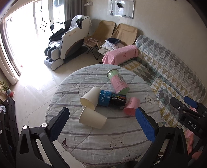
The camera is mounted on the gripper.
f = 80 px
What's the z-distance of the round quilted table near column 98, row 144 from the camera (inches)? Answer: roughly 9.1in
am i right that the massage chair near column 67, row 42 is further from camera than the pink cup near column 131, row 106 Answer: yes
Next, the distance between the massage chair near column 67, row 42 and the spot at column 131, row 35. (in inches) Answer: roughly 49.1in
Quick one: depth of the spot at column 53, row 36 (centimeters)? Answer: roughly 141.0cm
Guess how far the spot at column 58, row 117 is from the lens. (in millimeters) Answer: roughly 81mm
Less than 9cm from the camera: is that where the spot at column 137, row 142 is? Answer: no
